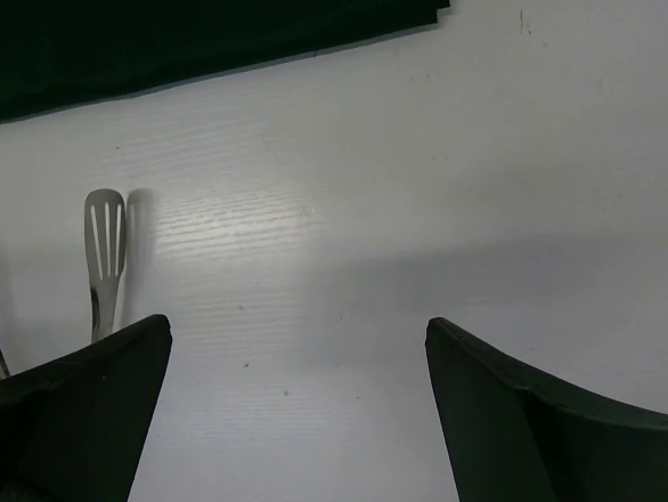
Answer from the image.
Input: L/R offset to the dark green cloth at (15,57) from the tips? Answer in a sentence.
Output: The horizontal offset in the image from the tool tip to the dark green cloth at (15,57) is 18.1 centimetres to the left.
Input: Still short of the dark green cloth at (15,57) after the jaws advance 10 centimetres straight ahead?
Output: Yes
